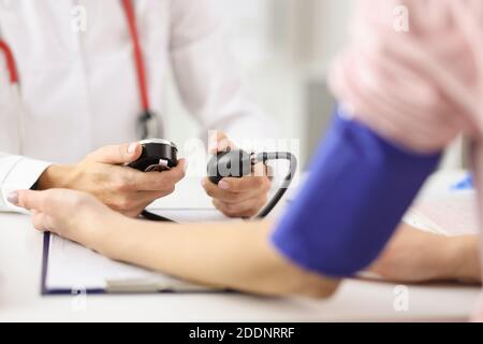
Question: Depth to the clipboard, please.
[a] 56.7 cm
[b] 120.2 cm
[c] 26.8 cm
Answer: b

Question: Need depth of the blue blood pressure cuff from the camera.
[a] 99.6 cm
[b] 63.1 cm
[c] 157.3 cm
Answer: a

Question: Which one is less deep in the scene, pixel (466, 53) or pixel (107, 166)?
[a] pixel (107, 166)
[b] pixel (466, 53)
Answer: b

